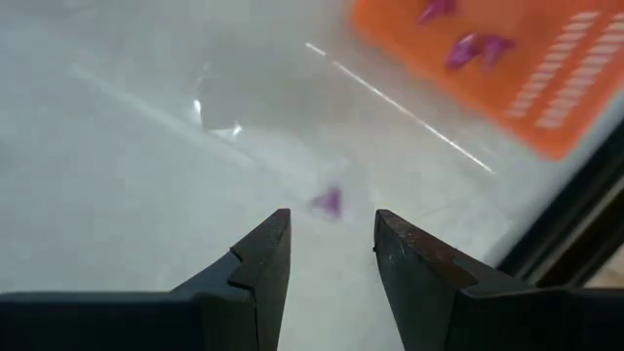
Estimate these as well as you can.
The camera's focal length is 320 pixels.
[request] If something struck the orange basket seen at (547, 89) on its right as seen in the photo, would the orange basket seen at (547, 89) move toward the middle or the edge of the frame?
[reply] the middle
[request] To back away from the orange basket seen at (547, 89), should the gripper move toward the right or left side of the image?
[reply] left
